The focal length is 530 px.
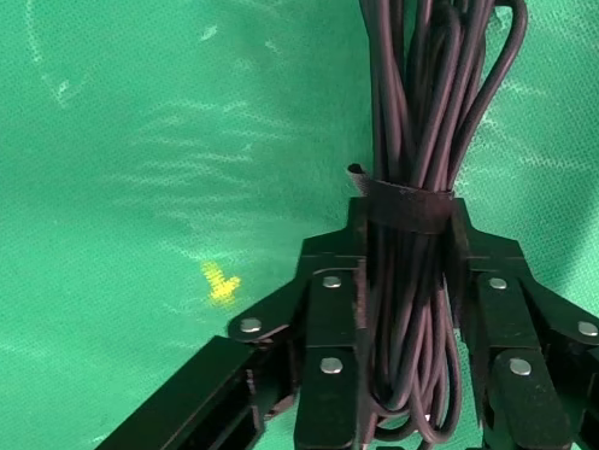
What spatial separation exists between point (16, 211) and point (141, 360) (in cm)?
6.3

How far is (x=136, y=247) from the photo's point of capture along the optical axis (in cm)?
18.0

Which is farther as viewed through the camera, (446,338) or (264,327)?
(446,338)

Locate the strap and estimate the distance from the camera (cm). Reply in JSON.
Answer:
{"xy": [407, 211], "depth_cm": 14.2}

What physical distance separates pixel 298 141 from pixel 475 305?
3.13 inches

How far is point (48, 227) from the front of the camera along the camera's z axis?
18.2cm

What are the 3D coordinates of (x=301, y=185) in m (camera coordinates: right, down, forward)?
(0.001, -0.013, 0.169)

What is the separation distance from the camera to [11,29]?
0.544ft

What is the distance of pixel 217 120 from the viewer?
0.17 meters

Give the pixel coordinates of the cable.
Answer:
[424,92]

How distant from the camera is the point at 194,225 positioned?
0.18m

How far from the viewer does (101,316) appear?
189 millimetres

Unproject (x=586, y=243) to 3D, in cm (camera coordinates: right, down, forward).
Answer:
(9.6, 0.6, 16.4)

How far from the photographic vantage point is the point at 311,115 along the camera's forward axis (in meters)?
0.16

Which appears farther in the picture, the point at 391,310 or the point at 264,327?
the point at 391,310

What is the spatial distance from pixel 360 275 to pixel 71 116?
0.10 meters

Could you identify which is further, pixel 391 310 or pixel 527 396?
pixel 391 310

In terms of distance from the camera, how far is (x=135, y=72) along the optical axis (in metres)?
0.17

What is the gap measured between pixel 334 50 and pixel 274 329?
0.293 feet
